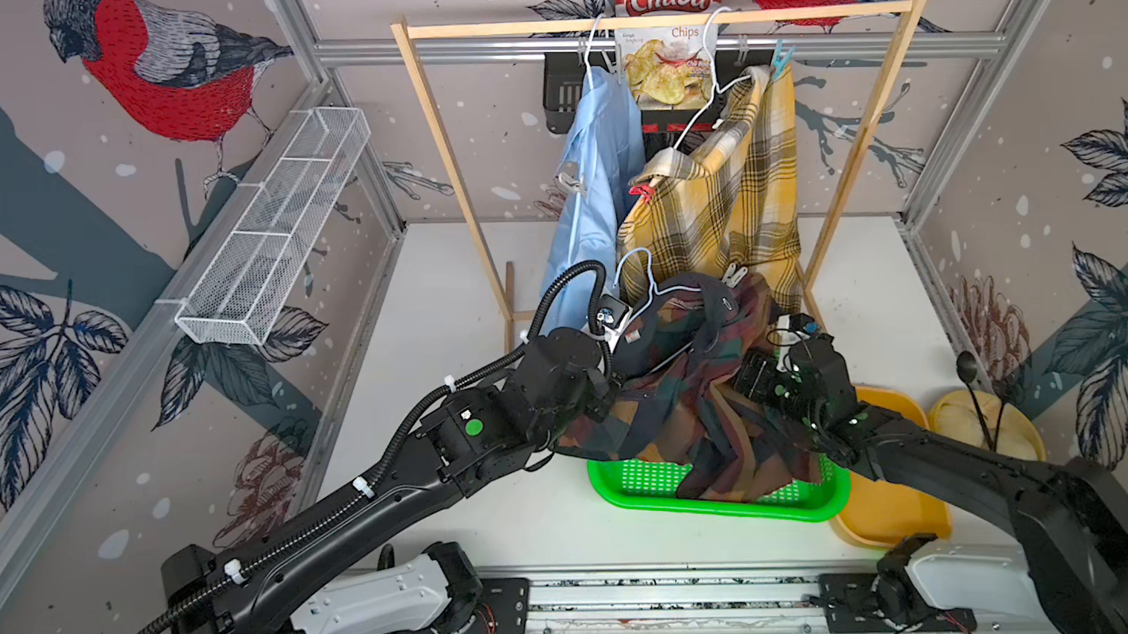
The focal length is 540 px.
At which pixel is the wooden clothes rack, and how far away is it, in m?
(916, 8), 0.633 m
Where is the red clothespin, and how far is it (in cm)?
(647, 191), 69.5 cm
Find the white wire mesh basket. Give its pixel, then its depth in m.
(246, 287), 0.721 m
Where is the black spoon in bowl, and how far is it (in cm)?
(967, 362), 90.3 cm
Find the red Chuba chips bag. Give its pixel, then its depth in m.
(665, 68), 0.876 m
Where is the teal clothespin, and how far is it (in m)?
(781, 62), 0.790 m
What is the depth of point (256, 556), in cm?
41.2
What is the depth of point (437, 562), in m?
0.654
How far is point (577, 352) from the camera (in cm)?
51.9
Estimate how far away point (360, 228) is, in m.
1.143
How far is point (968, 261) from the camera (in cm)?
110.7
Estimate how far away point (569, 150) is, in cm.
67.7
